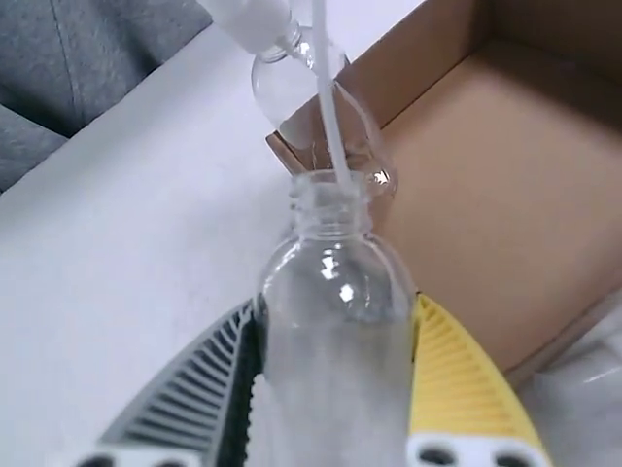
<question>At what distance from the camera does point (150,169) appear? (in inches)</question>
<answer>13.1</answer>
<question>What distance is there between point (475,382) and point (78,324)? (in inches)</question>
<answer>10.4</answer>
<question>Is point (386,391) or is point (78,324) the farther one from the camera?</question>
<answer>point (78,324)</answer>
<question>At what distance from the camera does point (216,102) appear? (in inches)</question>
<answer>13.5</answer>
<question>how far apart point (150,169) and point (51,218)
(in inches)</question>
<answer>3.7</answer>
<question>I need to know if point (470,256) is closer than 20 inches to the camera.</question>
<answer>yes</answer>
